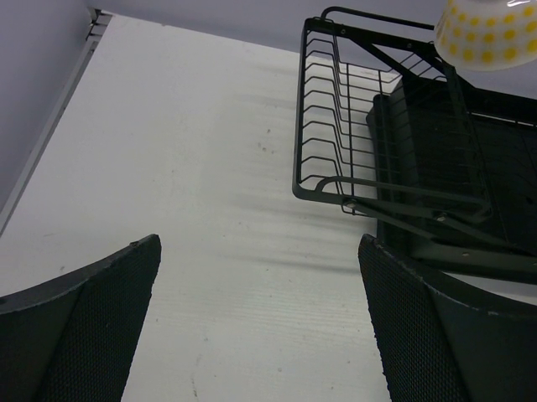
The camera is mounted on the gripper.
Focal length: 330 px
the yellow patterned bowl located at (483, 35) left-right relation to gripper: Right.
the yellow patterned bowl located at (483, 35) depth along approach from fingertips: 9 in.
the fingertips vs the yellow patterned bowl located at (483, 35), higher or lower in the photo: Lower.
